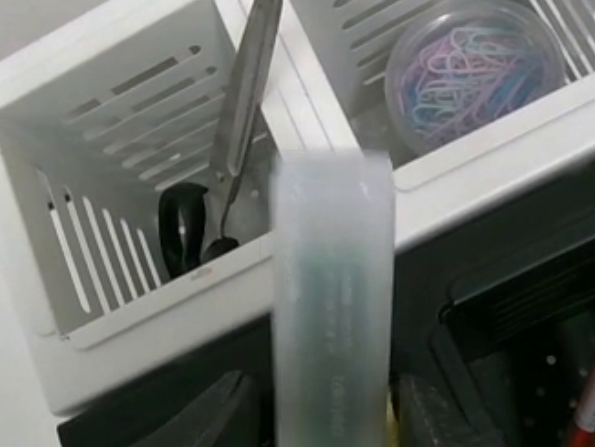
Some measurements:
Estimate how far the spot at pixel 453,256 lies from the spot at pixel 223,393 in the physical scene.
roughly 7 cm

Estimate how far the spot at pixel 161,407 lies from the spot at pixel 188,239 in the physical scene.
roughly 10 cm

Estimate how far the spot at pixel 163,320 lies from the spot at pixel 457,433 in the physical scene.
roughly 10 cm

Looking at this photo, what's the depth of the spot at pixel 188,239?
roughly 27 cm

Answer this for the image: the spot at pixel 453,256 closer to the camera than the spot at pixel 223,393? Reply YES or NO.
NO

